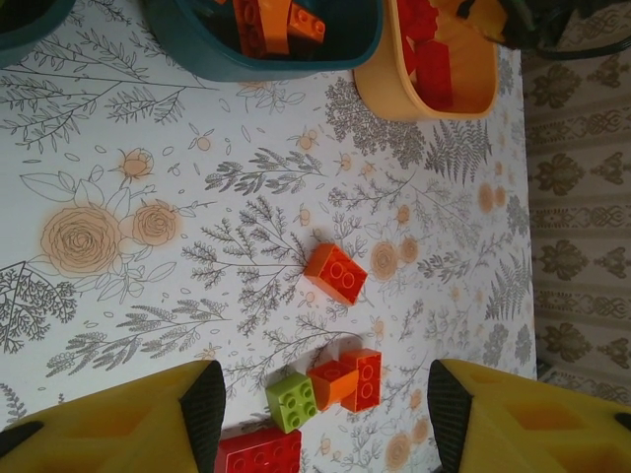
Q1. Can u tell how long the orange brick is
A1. 5.4 cm

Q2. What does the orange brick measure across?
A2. 3.4 cm

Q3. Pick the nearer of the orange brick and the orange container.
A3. The orange brick

